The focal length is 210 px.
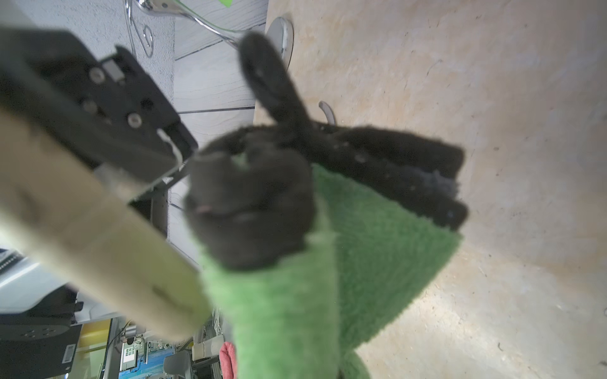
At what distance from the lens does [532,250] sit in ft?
0.522

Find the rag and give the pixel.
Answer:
(328, 262)

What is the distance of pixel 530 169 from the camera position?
0.527ft

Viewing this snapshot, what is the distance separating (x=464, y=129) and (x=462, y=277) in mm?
128

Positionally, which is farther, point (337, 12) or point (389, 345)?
point (337, 12)

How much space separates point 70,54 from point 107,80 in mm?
12

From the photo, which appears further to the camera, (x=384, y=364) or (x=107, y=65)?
(x=384, y=364)

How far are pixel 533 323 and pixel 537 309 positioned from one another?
1.1cm

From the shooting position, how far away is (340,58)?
33.7 cm

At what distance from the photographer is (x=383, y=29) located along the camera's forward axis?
27.1 cm

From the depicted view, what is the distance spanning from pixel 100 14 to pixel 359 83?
1.981ft

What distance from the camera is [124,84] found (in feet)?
0.375

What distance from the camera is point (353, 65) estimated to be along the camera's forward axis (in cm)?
31.3

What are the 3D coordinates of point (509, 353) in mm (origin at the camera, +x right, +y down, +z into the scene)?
(166, 112, 168)

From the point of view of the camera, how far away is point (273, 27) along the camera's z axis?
50.5cm

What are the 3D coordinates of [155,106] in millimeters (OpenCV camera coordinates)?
(-83, -51, 123)

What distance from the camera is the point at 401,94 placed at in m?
0.249

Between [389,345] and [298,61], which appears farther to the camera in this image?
[298,61]
